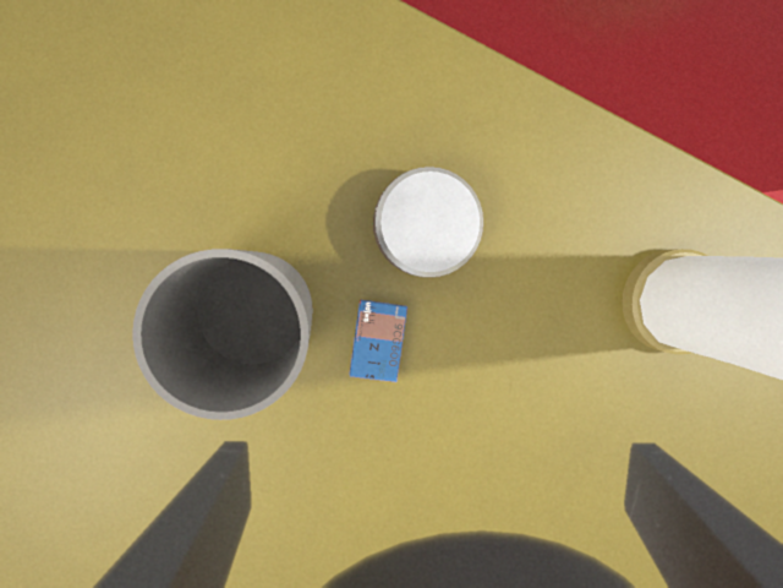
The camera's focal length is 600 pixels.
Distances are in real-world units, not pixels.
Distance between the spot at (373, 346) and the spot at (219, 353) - 12.3 cm
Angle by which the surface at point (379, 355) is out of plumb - 90 degrees
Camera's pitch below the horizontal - 83 degrees
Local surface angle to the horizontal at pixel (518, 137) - 0 degrees
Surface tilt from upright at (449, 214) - 90 degrees
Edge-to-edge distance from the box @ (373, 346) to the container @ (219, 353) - 3.7 cm
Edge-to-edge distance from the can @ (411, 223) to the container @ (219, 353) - 6.6 cm
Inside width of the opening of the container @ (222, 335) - 8.8 cm
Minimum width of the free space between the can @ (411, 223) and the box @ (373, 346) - 2.7 cm
